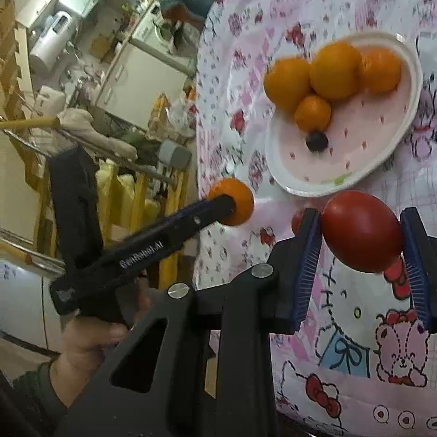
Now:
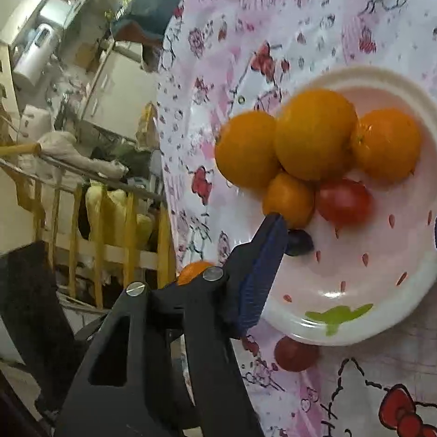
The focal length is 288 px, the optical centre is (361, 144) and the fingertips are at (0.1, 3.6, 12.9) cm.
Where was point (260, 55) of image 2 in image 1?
[293, 31]
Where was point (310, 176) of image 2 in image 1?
[331, 96]
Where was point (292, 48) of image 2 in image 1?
[319, 25]
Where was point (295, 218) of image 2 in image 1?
[318, 122]
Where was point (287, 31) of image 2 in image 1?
[313, 16]
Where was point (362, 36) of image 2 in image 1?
[368, 16]
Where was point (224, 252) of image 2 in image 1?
[255, 165]
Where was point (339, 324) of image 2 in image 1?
[343, 180]
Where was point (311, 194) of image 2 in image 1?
[330, 108]
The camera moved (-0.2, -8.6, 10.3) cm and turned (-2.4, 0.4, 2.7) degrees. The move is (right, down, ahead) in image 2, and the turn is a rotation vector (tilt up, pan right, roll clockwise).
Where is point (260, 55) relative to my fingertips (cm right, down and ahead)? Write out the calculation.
Same point in image 1: (293, 31)
Lens distortion: too large to triangulate
Estimated depth ~ 30.6 cm
Right of the camera ~ -11.5 cm
Down from the camera ~ -10.3 cm
Offset = (right, down, depth) - fingertips = (-11.5, -10.3, 30.6) - (0.1, 3.6, 12.9) = (-11.6, -13.9, 17.7) cm
Between the fingers? no
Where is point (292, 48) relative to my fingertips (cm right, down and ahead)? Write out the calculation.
Same point in image 1: (319, 25)
Lens distortion: too large to triangulate
Estimated depth ~ 27.1 cm
Right of the camera ~ -6.9 cm
Down from the camera ~ -9.6 cm
Offset = (right, down, depth) - fingertips = (-6.9, -9.6, 27.1) - (0.1, 3.6, 12.9) = (-7.0, -13.2, 14.2) cm
Between the fingers? no
